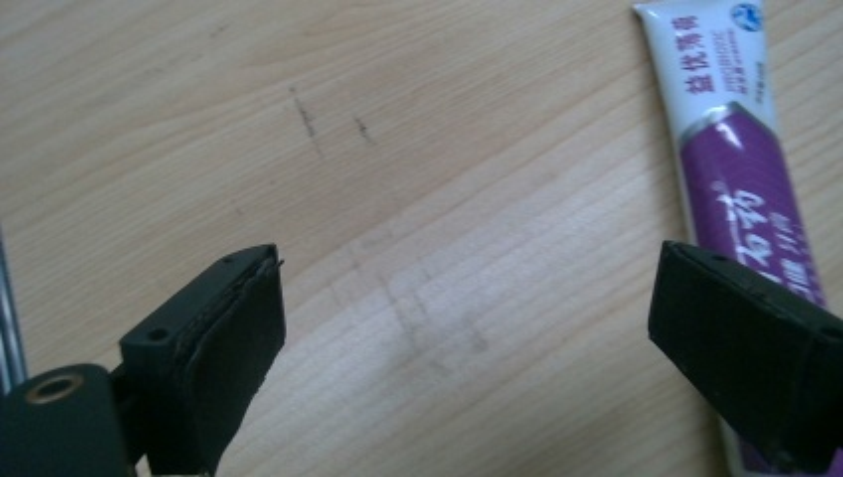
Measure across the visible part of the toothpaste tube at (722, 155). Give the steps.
Real size ≈ 3.2 cm
Edges: (679, 165), (778, 144)
Size in pixels = √((778 - 679)² + (165 - 144)²) = 101 px
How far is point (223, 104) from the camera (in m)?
0.20
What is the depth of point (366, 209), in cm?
17.5
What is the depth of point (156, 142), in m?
0.20
